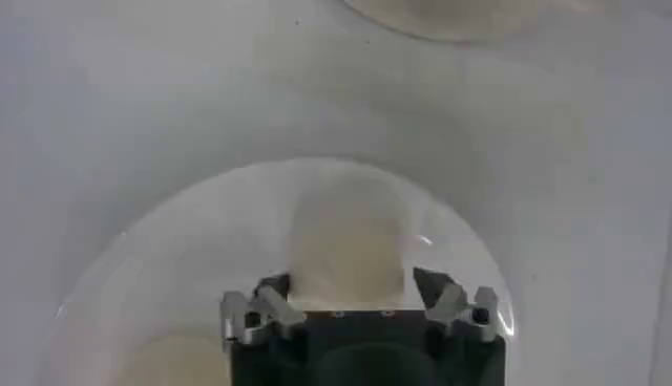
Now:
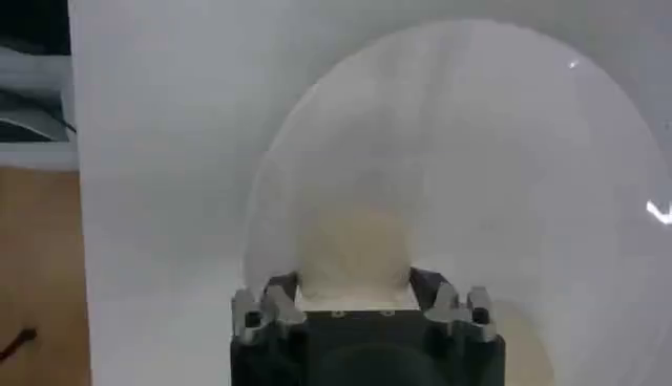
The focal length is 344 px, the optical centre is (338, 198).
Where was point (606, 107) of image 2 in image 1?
[473, 256]
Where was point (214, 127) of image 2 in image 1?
[40, 221]
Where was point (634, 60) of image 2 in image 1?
[507, 211]
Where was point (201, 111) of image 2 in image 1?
[25, 201]
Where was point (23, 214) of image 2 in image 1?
out of view
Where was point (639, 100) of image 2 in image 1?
[507, 249]
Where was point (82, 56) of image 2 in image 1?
out of view
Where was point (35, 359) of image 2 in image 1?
out of view
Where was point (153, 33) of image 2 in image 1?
out of view
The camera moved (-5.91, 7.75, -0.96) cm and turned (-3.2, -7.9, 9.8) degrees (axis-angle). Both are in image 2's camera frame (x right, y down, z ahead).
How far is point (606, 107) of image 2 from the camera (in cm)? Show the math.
In image 1: (473, 256)
Lens distortion: small
Without the rotation = (473, 256) rotated by (3.2, 7.9, -9.8) degrees = (537, 210)
Shift in y = 210 - 107 = 103 px
Pixels from centre = 210 - 198 = 12 px
Depth = (focal length × move down - pixels from centre × move ahead) / shift = (344 × 7.75 - 12 × (-0.96)) / 103 = (2666 - (-11.52)) / 103 = 2677.52 / 103 = 26.0 cm
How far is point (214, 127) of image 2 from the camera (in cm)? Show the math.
In image 1: (40, 221)
Lens distortion: small
Without the rotation = (40, 221) rotated by (3.2, 7.9, -9.8) degrees = (121, 242)
Shift in y = 242 - 127 = 115 px
Pixels from centre = 242 - 198 = 44 px
Depth = (focal length × move down - pixels from centre × move ahead) / shift = (344 × 7.75 - 44 × (-0.96)) / 115 = (2666 - (-42.24)) / 115 = 2708.24 / 115 = 23.5 cm
